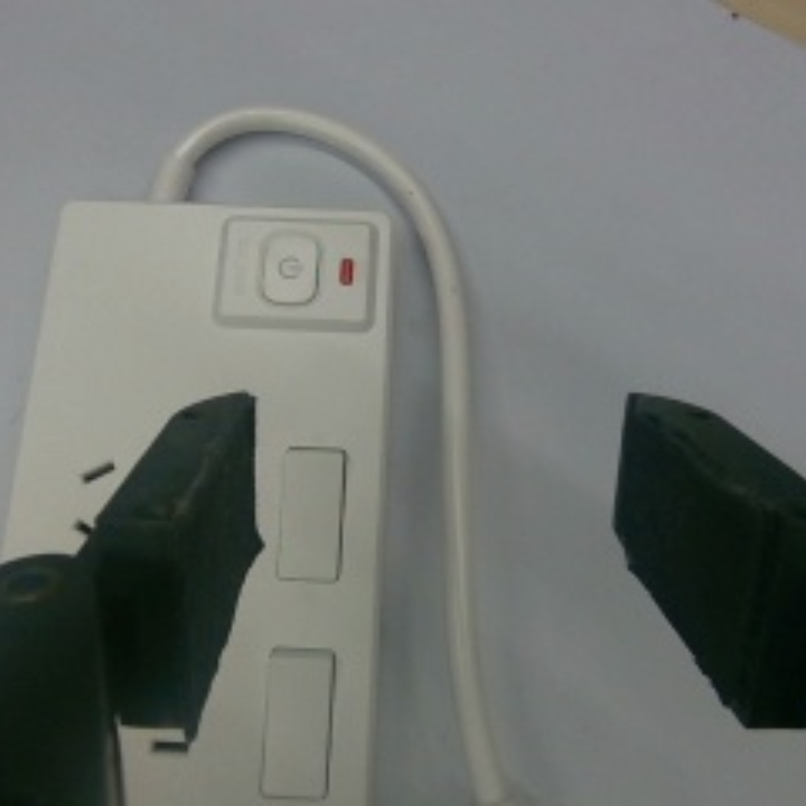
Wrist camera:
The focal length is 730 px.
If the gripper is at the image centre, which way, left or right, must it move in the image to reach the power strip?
left
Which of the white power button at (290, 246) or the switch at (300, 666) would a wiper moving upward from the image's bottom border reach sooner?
the switch
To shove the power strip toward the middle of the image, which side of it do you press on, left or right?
left
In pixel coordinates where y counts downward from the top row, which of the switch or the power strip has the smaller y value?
the power strip
